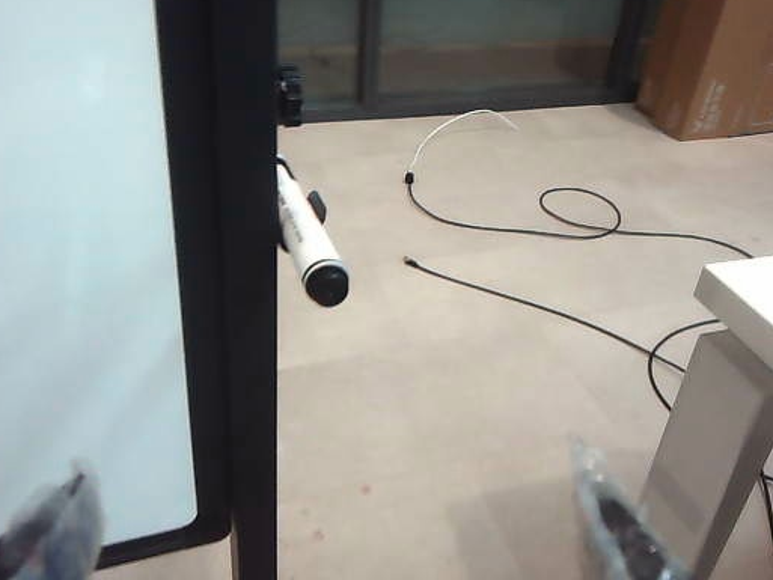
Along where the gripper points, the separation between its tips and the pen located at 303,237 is 0.142 m.
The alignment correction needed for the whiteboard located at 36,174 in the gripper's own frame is 0.115 m to the left and 0.027 m down.
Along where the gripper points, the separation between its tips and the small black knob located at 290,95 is 0.165 m.
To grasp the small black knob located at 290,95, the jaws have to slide left.
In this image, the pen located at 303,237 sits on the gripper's left.
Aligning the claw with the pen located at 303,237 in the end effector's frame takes 0.028 m to the left and 0.053 m down.
